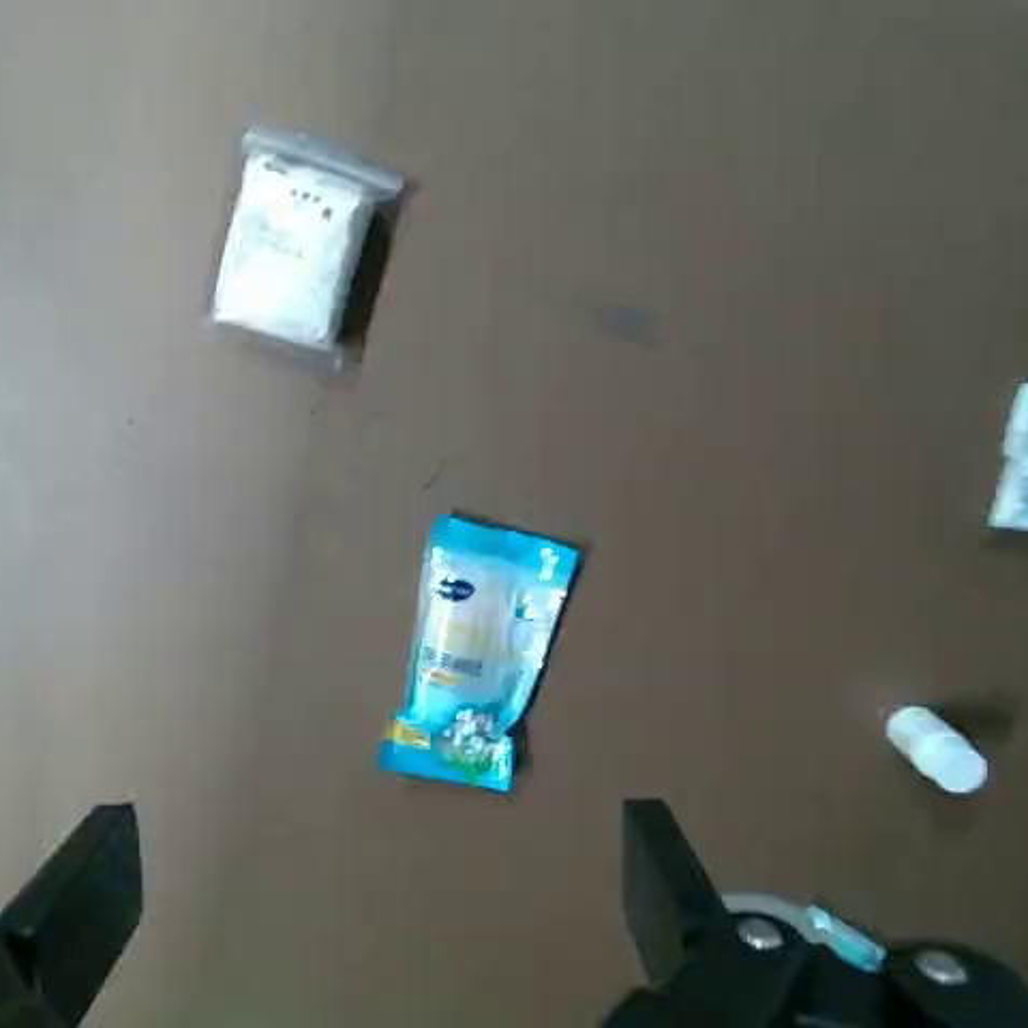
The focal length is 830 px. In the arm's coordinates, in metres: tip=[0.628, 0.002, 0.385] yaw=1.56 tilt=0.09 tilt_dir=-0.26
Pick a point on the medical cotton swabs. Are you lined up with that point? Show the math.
Medical cotton swabs: pixel (478, 654)
Going straight down, the gripper lands at: (435, 482)
Gap right in the picture: about 0.027 m
Gap up in the picture: about -0.111 m
Picture right, in the arm's axes = (cos(yaw), sin(yaw)) = (cos(1.56), sin(1.56)) = (0.011, 1.000)
Picture up, in the arm's axes = (-sin(yaw), cos(yaw)) = (-1.000, 0.011)
Move = gap right * picture right + gap up * picture up = 0.027 * (0.011, 1.000) + (-0.111) * (-1.000, 0.011) = (0.111, 0.026) m
Target = tip + move = (0.628, 0.002) + (0.111, 0.026) = (0.739, 0.028) m
Length of the move = sqrt(0.111^2 + 0.026^2) = 0.114 m
Lined up (within 0.02 m)? 0.114 >= 0.02, so no
